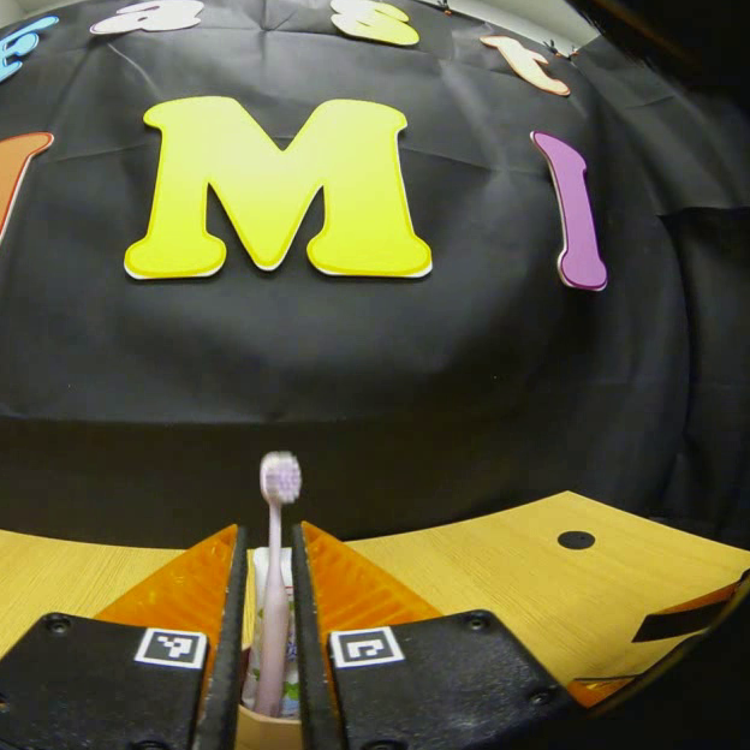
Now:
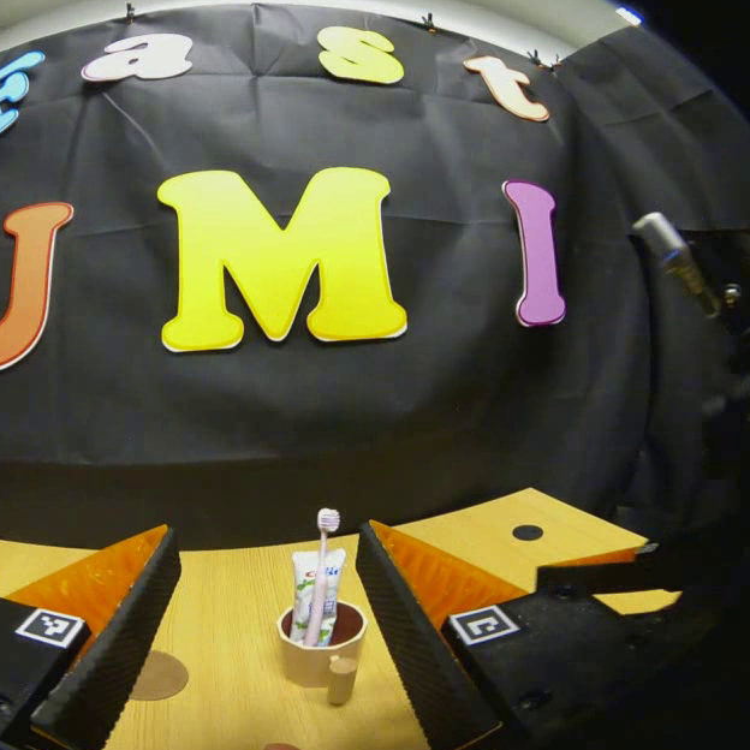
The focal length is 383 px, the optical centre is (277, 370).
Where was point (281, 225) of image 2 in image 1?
[281, 146]
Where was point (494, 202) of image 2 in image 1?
[523, 153]
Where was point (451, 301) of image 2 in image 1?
[483, 244]
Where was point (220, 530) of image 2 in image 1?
[177, 521]
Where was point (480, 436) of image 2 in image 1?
[518, 417]
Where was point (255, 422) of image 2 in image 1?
[231, 373]
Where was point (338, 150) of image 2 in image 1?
[349, 91]
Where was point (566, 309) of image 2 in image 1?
[608, 278]
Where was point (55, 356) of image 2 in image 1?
[2, 284]
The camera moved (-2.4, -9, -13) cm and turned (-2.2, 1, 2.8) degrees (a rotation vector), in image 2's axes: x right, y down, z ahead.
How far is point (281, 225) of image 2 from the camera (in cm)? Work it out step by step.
Same point in image 1: (281, 146)
Lens distortion: too large to triangulate
Depth by eye ≈ 52.4 cm
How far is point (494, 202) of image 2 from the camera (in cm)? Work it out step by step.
Same point in image 1: (523, 153)
Lens distortion: too large to triangulate
Depth by eye ≈ 56.5 cm
